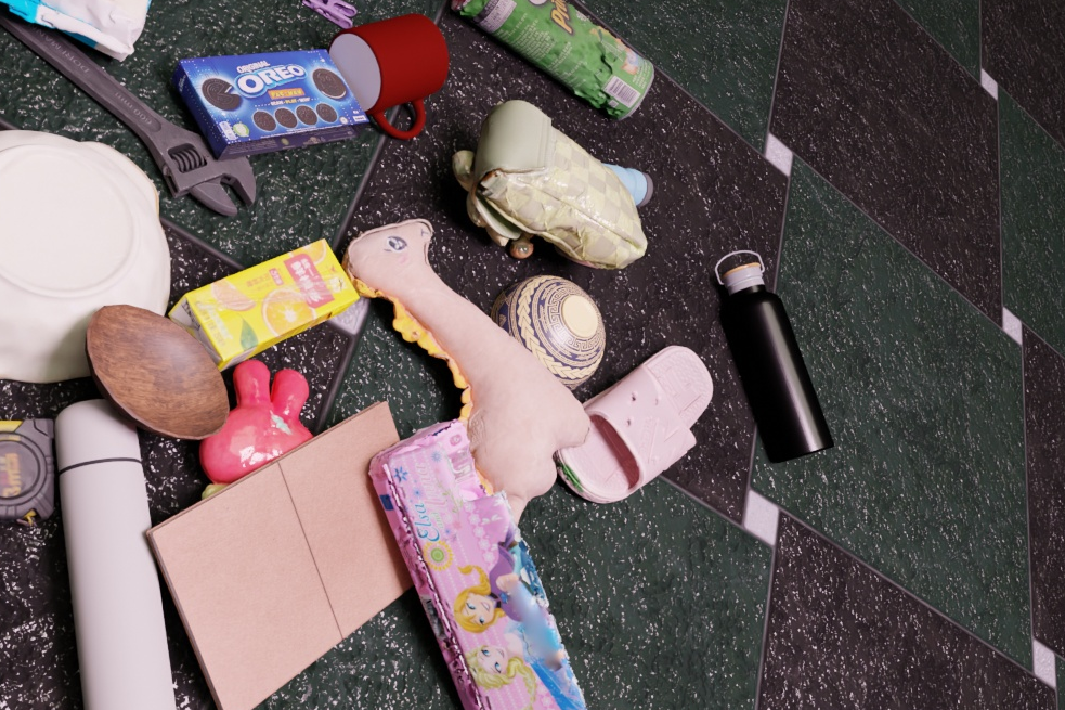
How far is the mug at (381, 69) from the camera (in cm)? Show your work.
Opposite edges: (349, 28), (415, 137)
True span parallel to the image plane ~ 11.4 cm
Apparent span = sqrt((415 - 349)**2 + (137 - 28)**2) = 127 px
Focal length ~ 990 px
Depth = focal length * true span / apparent span = 990 * 11.4 / 127 = 88.9 cm
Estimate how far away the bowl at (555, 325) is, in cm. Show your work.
Opposite edges: (507, 288), (597, 369)
True span parallel to the image plane ~ 11.0 cm
Apparent span = sqrt((597 - 507)**2 + (369 - 288)**2) = 121 px
Depth = focal length * true span / apparent span = 990 * 11.0 / 121 = 90.0 cm
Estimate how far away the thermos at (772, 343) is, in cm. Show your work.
Opposite edges: (728, 252), (802, 457)
True span parallel to the image plane ~ 23.3 cm
Apparent span = sqrt((802 - 728)**2 + (457 - 252)**2) = 218 px
Depth = focal length * true span / apparent span = 990 * 23.3 / 218 = 105.8 cm
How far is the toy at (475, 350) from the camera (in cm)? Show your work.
Opposite edges: (354, 238), (555, 481)
True span parallel to the image plane ~ 26.1 cm
Apparent span = sqrt((555 - 354)**2 + (481 - 238)**2) = 315 px
Depth = focal length * true span / apparent span = 990 * 26.1 / 315 = 82.0 cm
